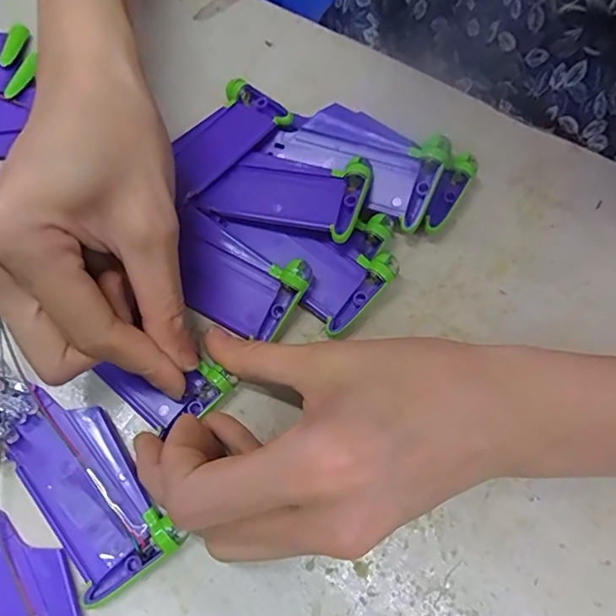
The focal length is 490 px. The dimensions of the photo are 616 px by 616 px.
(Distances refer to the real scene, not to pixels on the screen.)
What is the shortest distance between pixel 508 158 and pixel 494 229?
0.04 m

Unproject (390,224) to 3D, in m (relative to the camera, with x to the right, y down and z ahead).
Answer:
(0.038, -0.038, 0.233)

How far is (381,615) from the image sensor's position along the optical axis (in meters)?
0.18

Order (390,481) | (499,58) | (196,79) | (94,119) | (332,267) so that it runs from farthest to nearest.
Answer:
(499,58), (196,79), (332,267), (94,119), (390,481)

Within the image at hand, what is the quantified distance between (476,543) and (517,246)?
0.449ft

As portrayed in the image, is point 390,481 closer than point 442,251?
Yes

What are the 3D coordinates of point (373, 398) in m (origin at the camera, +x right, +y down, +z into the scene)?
(0.021, 0.029, 0.155)

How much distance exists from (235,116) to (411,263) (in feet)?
0.38

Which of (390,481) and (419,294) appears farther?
(419,294)

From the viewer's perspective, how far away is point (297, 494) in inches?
5.43

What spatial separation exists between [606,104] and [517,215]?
0.12 m

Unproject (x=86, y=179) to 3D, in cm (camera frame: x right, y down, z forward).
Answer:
(-7.1, -4.1, 15.9)

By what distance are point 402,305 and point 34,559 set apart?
18.1 centimetres

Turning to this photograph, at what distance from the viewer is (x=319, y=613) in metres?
0.18

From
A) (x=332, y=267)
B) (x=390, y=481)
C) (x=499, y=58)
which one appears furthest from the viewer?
(x=499, y=58)

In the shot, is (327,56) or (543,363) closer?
(543,363)

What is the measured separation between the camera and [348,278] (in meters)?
0.22

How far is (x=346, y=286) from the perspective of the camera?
222 millimetres

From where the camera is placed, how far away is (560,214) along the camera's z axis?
25.2 cm

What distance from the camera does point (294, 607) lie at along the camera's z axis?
0.579 feet

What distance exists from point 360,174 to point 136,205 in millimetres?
103

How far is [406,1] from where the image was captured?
1.330 feet

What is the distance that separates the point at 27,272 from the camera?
150mm
